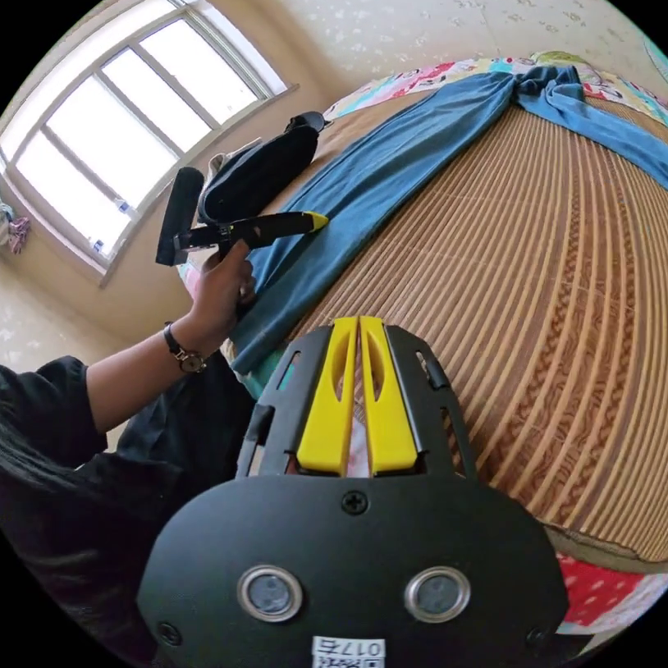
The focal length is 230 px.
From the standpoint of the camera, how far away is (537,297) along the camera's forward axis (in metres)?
0.11

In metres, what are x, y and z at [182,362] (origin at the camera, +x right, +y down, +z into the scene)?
(-0.192, 0.037, 0.257)

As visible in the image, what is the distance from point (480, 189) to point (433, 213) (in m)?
0.06

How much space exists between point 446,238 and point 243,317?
9.85 inches

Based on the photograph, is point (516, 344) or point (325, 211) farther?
point (325, 211)

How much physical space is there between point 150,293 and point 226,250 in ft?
4.96

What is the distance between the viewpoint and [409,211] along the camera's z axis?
22.5 centimetres

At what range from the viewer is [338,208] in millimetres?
297

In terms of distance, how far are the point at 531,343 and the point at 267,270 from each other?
30.9 cm

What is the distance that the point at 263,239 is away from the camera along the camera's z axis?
0.867 ft

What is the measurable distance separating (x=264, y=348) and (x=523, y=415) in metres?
0.23

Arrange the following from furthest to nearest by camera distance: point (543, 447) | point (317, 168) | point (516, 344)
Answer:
point (317, 168) > point (516, 344) > point (543, 447)

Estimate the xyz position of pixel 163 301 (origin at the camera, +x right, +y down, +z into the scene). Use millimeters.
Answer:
(-1184, -210, 1344)

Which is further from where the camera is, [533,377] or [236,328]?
[236,328]

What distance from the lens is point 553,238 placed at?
0.12 meters

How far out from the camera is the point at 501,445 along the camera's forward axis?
9.3 centimetres

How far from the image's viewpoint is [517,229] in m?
0.14

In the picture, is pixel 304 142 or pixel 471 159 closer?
pixel 471 159

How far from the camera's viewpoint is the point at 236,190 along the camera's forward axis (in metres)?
0.46

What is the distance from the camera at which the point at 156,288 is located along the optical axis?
128.0cm

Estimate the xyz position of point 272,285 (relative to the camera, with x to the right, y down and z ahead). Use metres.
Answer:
(-0.079, -0.062, 0.287)

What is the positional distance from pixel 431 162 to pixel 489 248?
0.19m

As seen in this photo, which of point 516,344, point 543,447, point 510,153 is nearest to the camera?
point 543,447
